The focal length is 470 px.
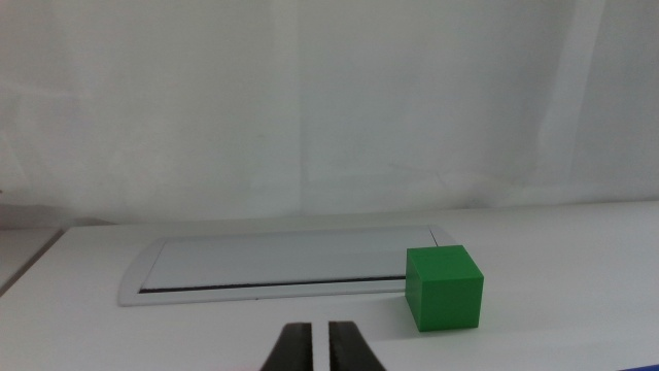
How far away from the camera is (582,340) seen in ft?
1.209

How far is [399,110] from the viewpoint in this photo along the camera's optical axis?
527mm

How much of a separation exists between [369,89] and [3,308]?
410mm

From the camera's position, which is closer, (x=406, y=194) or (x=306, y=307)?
(x=306, y=307)

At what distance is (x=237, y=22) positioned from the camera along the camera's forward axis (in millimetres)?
470

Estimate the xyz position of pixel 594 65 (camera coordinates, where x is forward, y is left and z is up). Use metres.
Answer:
(0.525, -0.298, 0.135)

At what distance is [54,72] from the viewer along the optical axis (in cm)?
48.9

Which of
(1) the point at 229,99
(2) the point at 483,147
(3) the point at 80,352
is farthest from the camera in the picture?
(2) the point at 483,147

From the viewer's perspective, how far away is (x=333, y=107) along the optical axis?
51.8 centimetres

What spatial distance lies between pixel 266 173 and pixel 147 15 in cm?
20.6

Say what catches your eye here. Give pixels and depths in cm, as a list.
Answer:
- green cube [444,288]: 35.3 cm

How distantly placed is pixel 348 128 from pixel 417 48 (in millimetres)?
113

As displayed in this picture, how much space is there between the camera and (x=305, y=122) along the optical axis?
1.718 feet

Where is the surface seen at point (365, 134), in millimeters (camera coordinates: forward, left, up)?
(536, -42, 59)

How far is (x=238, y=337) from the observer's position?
37.3 centimetres

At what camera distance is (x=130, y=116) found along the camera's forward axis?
51.5 centimetres

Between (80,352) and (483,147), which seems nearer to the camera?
(80,352)

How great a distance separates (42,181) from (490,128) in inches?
20.83
